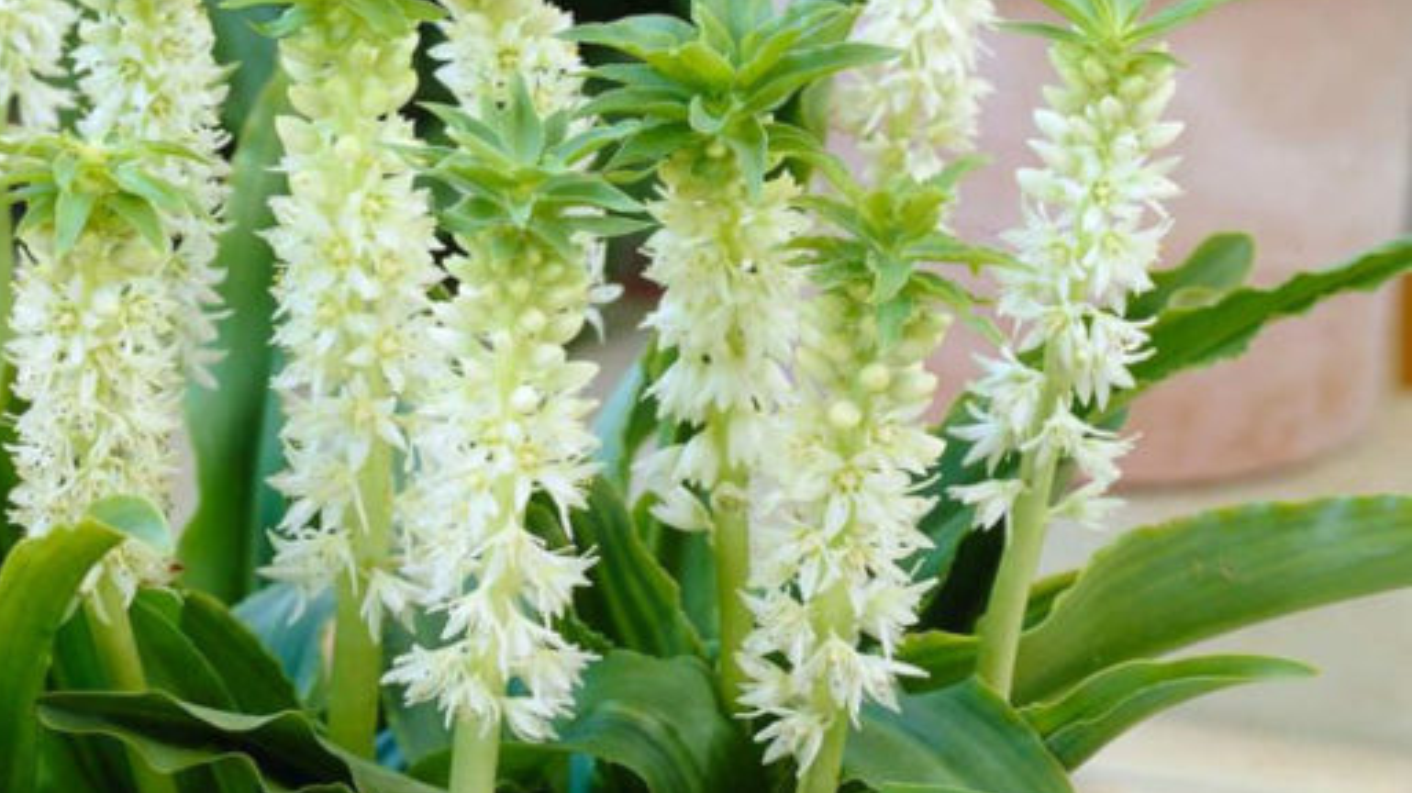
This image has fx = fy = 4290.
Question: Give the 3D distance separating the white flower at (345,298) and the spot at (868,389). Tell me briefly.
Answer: They're about 0.5 ft apart.

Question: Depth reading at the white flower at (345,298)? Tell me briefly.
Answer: Maybe 4.0 ft.

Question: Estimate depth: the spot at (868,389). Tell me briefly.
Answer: The spot at (868,389) sits about 4.0 ft away.

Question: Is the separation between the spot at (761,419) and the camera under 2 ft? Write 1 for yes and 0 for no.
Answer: 0

